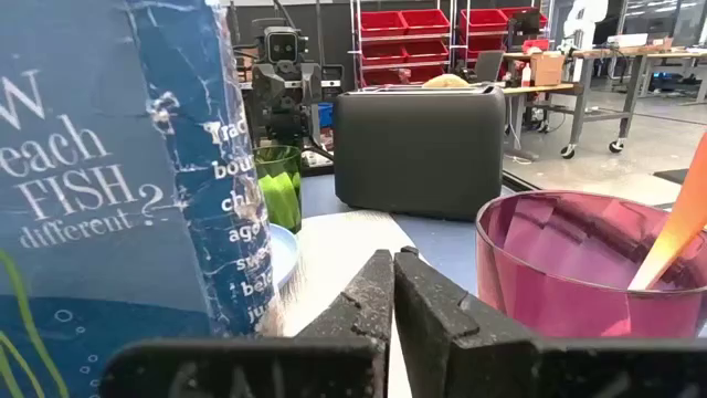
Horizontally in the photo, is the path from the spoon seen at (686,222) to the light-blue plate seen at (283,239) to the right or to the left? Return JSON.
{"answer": "left"}
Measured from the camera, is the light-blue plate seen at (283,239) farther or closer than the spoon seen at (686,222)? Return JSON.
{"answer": "farther"}
